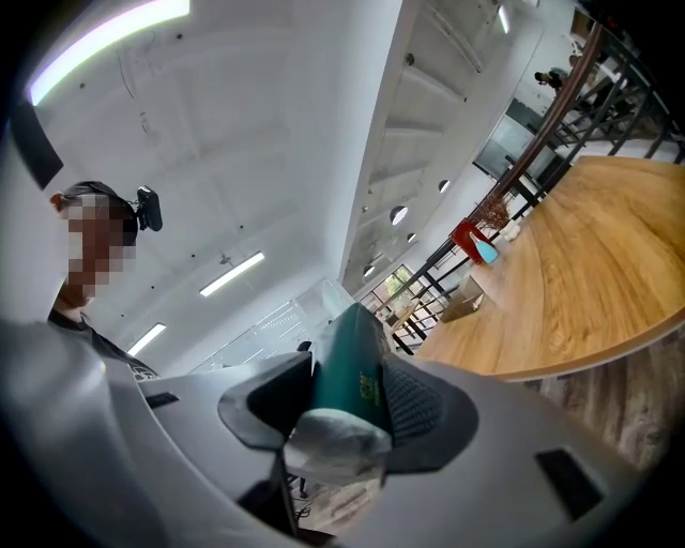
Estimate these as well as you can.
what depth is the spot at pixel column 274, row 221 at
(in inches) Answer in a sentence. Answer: The spot at pixel column 274, row 221 is at a depth of 125.7 inches.
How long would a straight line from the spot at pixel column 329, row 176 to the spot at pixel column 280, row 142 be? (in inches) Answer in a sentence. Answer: The real-world distance between the spot at pixel column 329, row 176 and the spot at pixel column 280, row 142 is approximately 44.9 inches.
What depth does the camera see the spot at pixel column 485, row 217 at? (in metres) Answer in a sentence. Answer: Along the camera's viewing axis, the spot at pixel column 485, row 217 is 0.692 metres out.
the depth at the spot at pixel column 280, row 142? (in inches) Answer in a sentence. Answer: The spot at pixel column 280, row 142 has a depth from the camera of 84.8 inches.
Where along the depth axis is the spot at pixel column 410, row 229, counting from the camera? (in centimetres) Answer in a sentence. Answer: From the lens, the spot at pixel column 410, row 229 is about 679.2 centimetres away.
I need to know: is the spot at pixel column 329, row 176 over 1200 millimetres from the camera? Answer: yes
